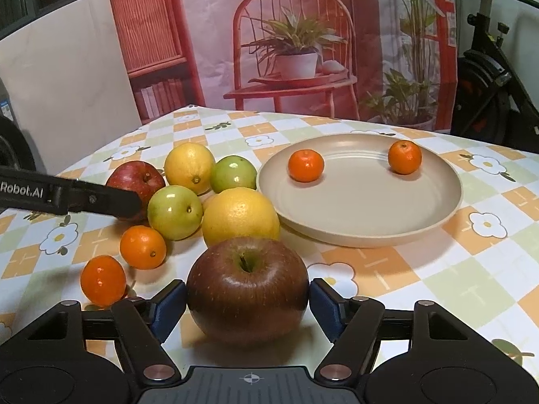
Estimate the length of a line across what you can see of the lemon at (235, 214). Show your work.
Physical span ≈ 5.0 cm
Edges: (203, 218), (275, 211)
Span in the image = √((275 - 203)² + (218 - 211)²) = 72 px
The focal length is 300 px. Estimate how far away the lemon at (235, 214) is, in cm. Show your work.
Distance = focal length · physical span / span in the image = 300 · 5.0 / 72 = 20.8 cm
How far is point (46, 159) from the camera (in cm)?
116.0
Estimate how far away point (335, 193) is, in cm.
28.3
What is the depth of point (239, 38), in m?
0.802
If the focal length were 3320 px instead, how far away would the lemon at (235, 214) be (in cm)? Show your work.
Distance = focal length · physical span / span in the image = 3320 · 5.0 / 72 = 230.6 cm
